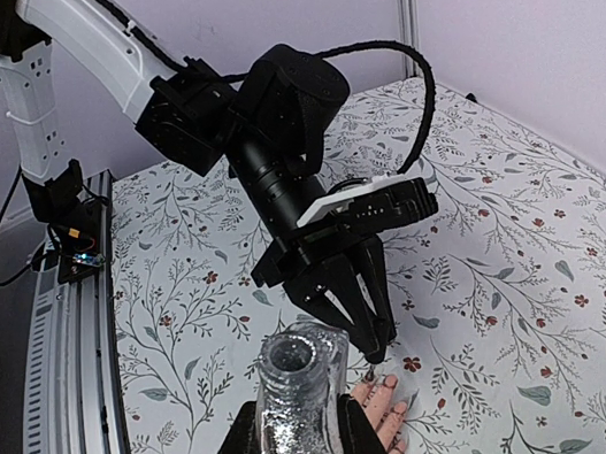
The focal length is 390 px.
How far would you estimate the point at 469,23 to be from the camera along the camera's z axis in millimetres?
643

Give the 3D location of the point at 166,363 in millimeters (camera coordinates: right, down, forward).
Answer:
(-142, 144, 376)

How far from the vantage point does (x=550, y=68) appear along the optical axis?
0.52m

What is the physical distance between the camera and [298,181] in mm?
300

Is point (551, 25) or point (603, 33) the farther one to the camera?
point (551, 25)

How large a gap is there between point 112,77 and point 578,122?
0.65m

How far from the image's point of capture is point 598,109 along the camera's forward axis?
0.46 metres

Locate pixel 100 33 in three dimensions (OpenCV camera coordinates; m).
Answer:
(-0.165, -0.157, 0.262)

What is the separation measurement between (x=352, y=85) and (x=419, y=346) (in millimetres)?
657

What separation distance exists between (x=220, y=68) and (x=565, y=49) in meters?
0.62

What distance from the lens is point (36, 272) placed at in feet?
1.72

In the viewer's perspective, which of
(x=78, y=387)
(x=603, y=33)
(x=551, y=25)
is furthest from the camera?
(x=551, y=25)

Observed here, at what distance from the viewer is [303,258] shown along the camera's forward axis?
0.27m

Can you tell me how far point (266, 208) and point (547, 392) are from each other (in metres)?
0.30

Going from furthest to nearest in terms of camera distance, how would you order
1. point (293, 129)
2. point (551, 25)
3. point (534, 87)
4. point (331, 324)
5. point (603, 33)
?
point (534, 87), point (551, 25), point (603, 33), point (331, 324), point (293, 129)

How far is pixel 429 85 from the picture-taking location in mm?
242

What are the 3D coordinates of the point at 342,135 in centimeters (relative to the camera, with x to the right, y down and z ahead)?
(6.8, -16.0, 66.8)

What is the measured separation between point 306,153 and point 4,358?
1.567 ft

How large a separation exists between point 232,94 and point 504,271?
0.33 metres

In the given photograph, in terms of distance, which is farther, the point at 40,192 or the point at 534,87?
the point at 534,87

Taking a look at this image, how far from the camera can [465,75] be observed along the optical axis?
0.72 metres

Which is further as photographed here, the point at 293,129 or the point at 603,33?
the point at 603,33

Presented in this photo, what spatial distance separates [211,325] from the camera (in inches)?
16.00
